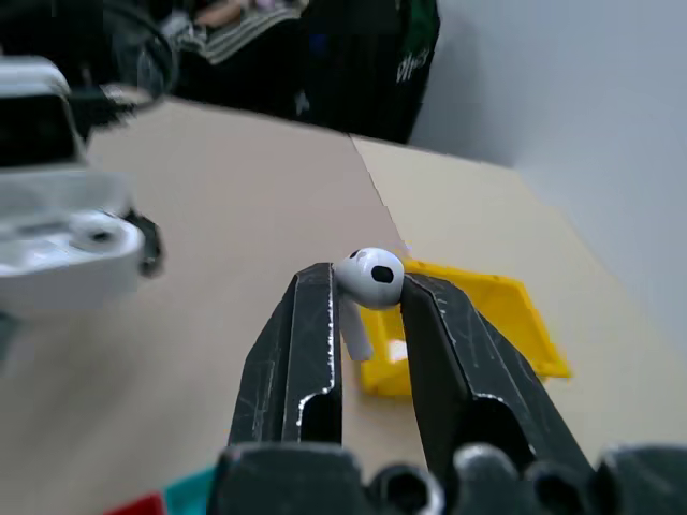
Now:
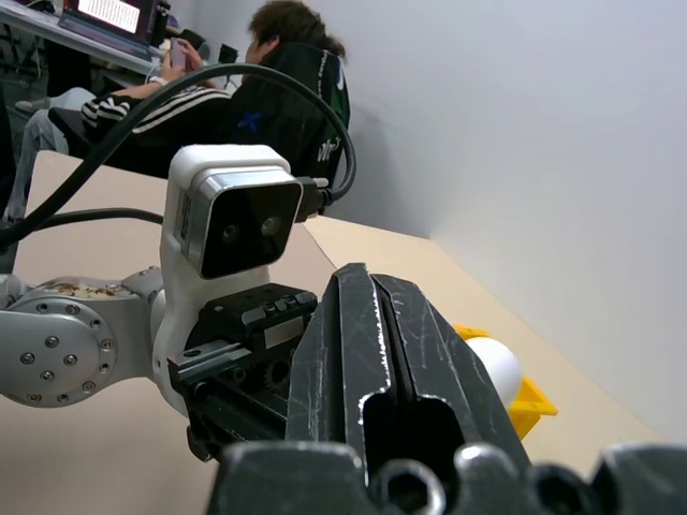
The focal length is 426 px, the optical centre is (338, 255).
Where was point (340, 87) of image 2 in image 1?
out of view
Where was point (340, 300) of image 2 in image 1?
on the gripper
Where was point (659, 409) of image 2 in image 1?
out of view
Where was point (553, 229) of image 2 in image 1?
[657, 158]
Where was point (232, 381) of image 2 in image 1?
moved
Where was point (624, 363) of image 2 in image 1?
out of view
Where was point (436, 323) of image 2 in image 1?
on the gripper
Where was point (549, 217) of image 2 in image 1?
[654, 143]
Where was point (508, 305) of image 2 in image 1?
[589, 247]
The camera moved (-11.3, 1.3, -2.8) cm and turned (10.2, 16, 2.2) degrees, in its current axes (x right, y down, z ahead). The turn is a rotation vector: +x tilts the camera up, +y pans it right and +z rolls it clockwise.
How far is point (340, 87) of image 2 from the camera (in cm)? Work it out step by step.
In image 1: out of view, so can't triangulate
Depth by eye ≈ 106.2 cm
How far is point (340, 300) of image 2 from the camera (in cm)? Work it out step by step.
In image 1: it moves with the camera, so can't triangulate
Depth by eye ≈ 7.4 cm
